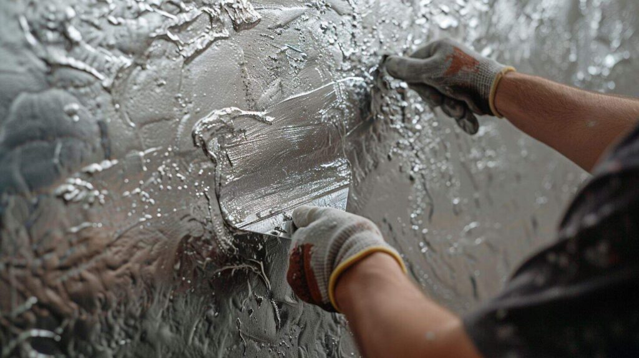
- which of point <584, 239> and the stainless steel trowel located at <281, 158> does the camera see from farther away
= stainless steel trowel located at <281, 158>
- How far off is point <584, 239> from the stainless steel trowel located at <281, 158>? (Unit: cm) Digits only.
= 40.9
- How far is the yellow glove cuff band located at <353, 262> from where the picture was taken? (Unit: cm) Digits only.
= 71.0
